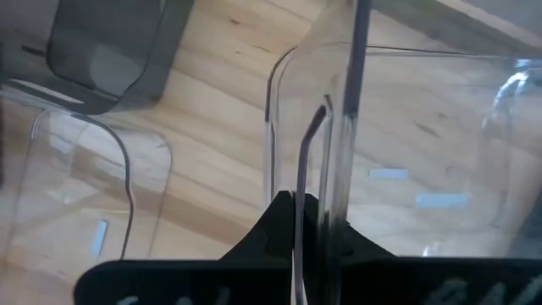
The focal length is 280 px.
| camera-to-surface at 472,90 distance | 27.8 centimeters |
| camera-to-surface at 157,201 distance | 28.7 centimeters |
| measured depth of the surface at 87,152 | 28.3 centimeters |
